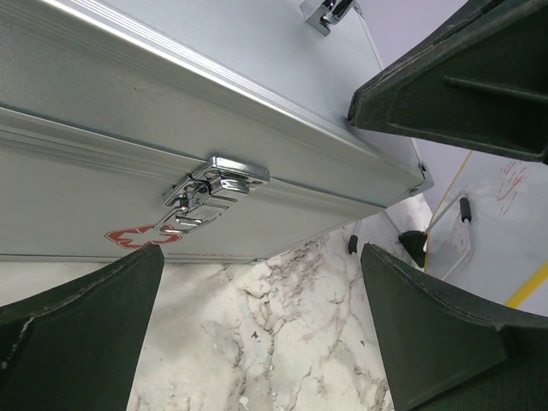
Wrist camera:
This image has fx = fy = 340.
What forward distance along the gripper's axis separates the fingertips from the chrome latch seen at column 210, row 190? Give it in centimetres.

1.1 cm

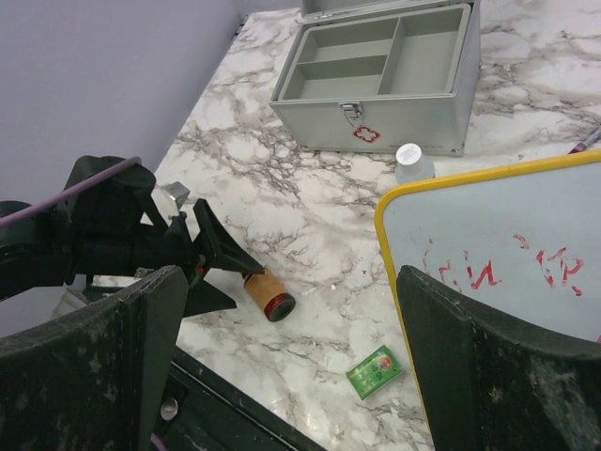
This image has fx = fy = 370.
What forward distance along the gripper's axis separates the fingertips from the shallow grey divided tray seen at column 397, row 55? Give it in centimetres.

41.3 cm

